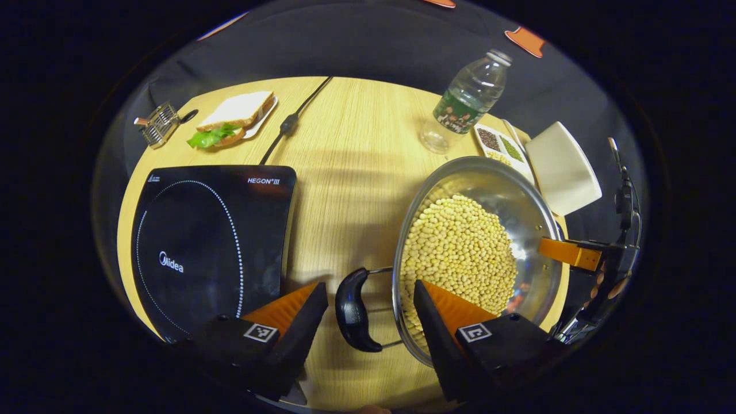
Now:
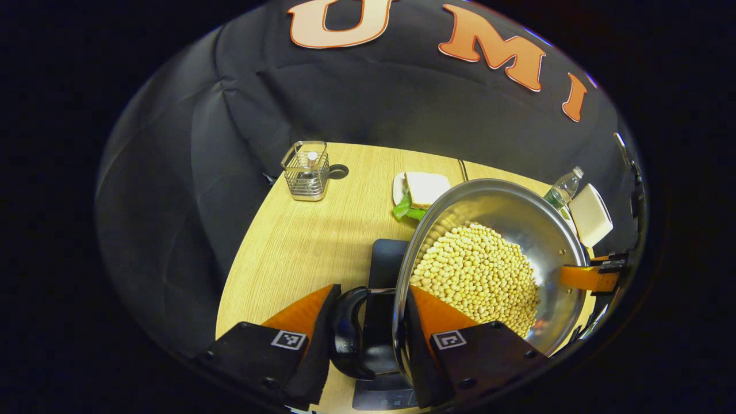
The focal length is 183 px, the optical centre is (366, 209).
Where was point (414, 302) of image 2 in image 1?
on the gripper
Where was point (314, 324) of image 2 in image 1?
on the gripper
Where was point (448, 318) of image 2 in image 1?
on the gripper
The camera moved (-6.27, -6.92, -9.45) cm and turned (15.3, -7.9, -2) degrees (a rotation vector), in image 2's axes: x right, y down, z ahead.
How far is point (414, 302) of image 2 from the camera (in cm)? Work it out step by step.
Same point in image 1: it moves with the camera, so can't triangulate
Estimated depth ≈ 10.7 cm
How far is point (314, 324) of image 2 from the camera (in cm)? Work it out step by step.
Same point in image 1: it moves with the camera, so can't triangulate
Estimated depth ≈ 8.3 cm
